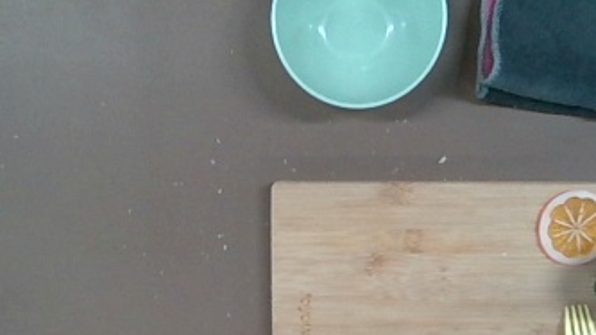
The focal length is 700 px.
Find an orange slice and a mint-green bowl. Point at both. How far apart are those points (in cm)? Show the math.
Orange slice: pixel (575, 221), depth ≈ 52.5 cm
Mint-green bowl: pixel (360, 0), depth ≈ 50.4 cm
Difference in the image plane ≈ 23.0 cm
Depth difference = 52.5 - 50.4 = 2.1 cm
Distance = √(difference in the image plane² + depth difference²) = √(23.0² + 2.1²) = 23.1 cm
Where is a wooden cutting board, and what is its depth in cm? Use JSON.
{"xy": [421, 300], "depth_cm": 54.4}
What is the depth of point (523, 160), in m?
0.54
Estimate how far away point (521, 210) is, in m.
0.53
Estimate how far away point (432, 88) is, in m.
0.53
